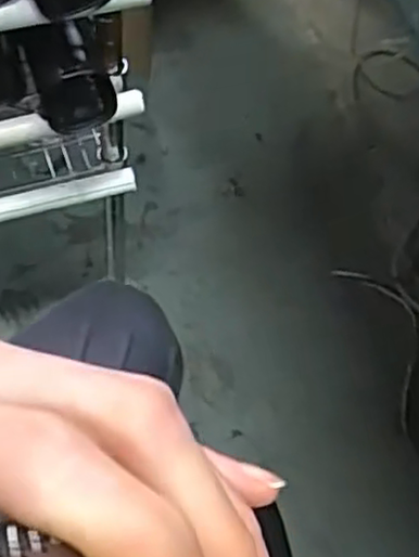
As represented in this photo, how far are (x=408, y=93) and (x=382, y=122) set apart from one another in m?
0.086

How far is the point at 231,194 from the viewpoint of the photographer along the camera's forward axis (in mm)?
1237

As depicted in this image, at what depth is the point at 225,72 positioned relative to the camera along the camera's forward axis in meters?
1.317

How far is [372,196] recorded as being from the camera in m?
1.212

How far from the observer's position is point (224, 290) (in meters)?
1.140

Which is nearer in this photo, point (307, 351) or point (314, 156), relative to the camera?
point (307, 351)

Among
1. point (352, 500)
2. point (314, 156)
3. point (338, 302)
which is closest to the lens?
point (352, 500)

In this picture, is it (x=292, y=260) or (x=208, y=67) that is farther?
(x=208, y=67)

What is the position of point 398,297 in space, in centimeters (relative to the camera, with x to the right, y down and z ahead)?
(27.2, 2.5, 110.4)

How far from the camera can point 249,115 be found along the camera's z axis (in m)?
1.287

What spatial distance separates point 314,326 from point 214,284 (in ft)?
0.529

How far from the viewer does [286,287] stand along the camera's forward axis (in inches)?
44.95

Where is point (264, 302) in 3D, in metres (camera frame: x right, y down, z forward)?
(0.081, 0.035, 1.126)

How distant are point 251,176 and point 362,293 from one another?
0.280 m

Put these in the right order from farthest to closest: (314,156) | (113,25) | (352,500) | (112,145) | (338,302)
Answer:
(314,156) → (338,302) → (352,500) → (112,145) → (113,25)

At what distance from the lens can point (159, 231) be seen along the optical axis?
1.182m

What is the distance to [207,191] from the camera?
4.069 feet

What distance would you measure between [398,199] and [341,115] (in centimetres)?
19.6

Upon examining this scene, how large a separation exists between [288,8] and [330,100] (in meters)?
0.224

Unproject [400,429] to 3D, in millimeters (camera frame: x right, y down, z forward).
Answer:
(247, 196, 1012)

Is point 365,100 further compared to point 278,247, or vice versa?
point 365,100

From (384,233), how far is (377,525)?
42.9 centimetres

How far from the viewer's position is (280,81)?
1.297 m
